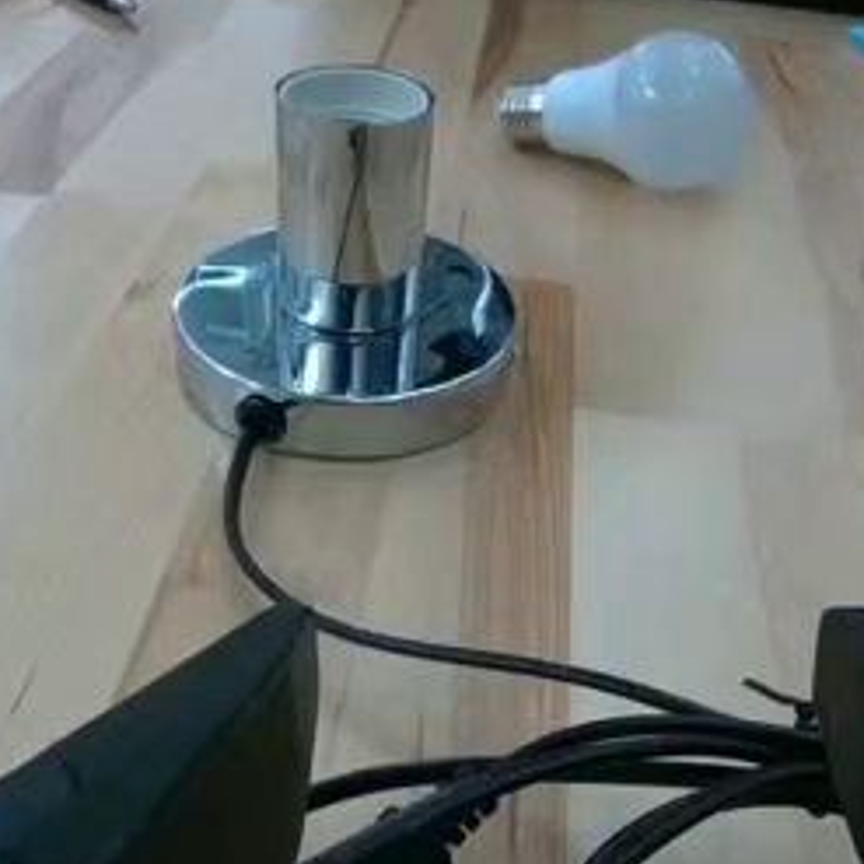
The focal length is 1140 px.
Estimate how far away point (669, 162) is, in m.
0.42
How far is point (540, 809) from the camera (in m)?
0.22
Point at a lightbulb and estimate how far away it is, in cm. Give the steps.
Position in the image: (648, 110)
Edge pixels: (498, 110), (753, 110)
Size in the image = 753 - 498 = 255 px
Physical size: about 10.0 cm
Distance from the camera = focal length * physical size / size in the image = 1140 * 10.0 / 255 = 44.7 cm
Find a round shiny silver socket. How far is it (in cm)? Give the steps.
Position in the image: (383, 393)
Edge pixels: (175, 339), (510, 353)
Size in the image = sqrt((510 - 175)^2 + (353 - 339)^2) = 335 px
Physical size: about 9.0 cm
Distance from the camera = focal length * physical size / size in the image = 1140 * 9.0 / 335 = 30.6 cm
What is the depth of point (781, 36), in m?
0.61
